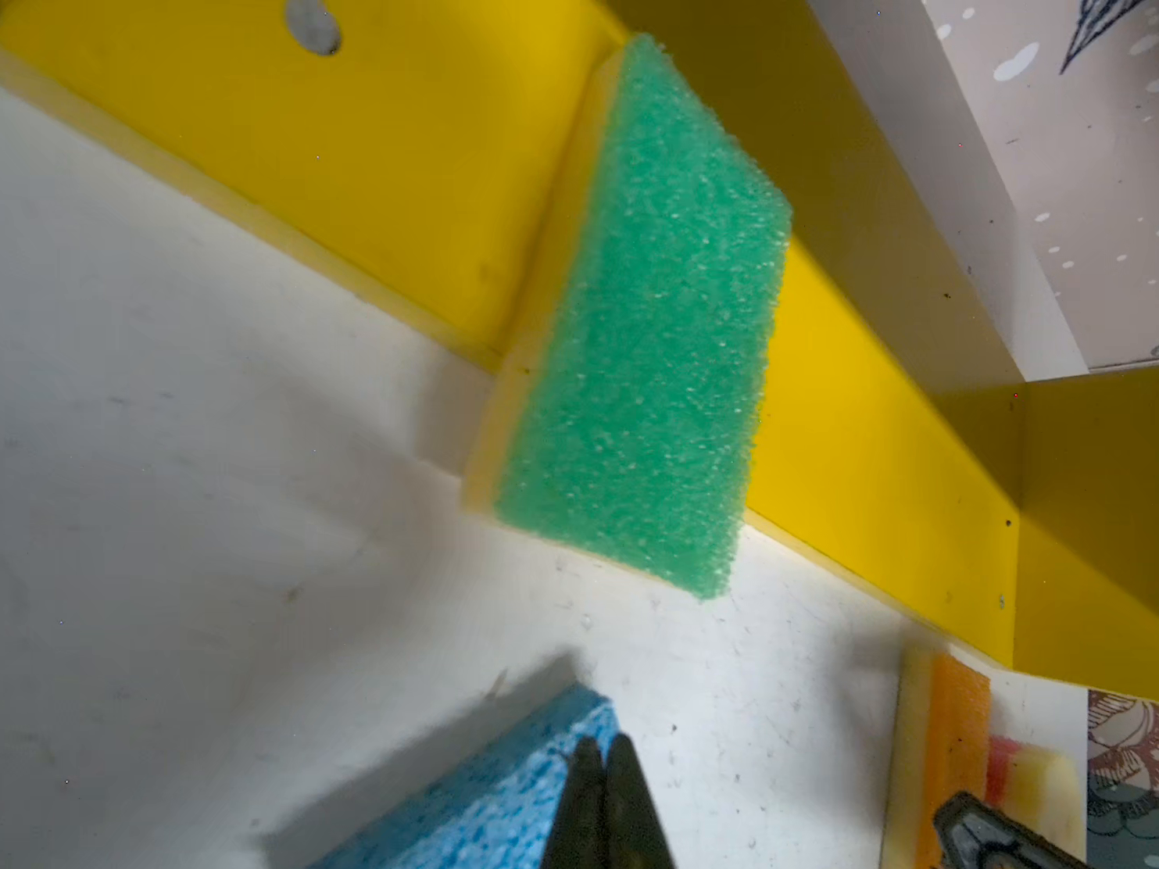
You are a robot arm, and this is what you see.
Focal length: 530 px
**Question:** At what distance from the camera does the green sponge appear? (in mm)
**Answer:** 117

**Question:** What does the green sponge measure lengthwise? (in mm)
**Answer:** 113

